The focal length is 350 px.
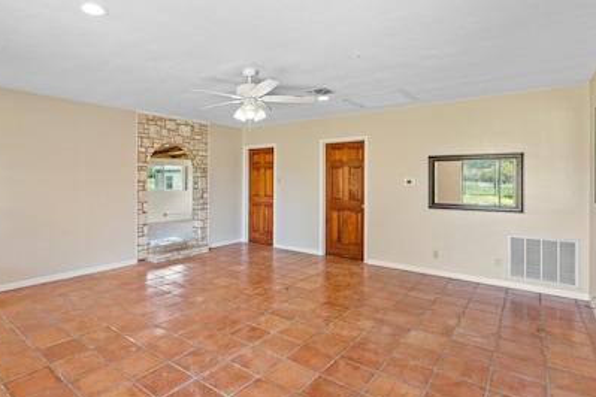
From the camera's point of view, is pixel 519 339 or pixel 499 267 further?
pixel 499 267

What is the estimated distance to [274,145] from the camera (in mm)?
7099

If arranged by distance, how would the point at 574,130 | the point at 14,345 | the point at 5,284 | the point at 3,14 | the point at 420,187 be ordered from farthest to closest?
the point at 420,187 > the point at 574,130 > the point at 5,284 > the point at 14,345 > the point at 3,14

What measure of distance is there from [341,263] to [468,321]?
2.46 metres

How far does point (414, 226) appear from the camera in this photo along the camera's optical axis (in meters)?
5.70

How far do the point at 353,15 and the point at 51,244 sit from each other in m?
4.52

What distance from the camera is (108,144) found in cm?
491

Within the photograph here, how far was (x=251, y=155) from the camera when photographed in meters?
7.51

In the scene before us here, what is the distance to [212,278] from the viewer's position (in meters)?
4.80

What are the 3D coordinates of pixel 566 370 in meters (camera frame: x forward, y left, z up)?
(2.90, -1.87, -1.24)

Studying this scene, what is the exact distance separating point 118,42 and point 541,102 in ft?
16.0

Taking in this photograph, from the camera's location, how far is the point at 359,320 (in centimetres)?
361

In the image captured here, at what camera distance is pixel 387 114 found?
19.2 ft

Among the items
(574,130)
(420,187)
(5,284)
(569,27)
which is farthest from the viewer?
(420,187)

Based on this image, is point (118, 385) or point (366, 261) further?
point (366, 261)

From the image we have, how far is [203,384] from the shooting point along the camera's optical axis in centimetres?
229

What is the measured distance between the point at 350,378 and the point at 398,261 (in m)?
3.49

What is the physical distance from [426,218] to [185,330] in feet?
12.8

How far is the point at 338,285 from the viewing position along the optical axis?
474 centimetres

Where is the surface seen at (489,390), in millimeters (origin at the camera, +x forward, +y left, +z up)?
(2557, -1206, -1261)

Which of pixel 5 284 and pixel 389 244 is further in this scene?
pixel 389 244

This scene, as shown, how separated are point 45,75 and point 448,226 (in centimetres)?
549

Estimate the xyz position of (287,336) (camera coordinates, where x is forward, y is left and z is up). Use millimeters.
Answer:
(3115, 130, -1214)
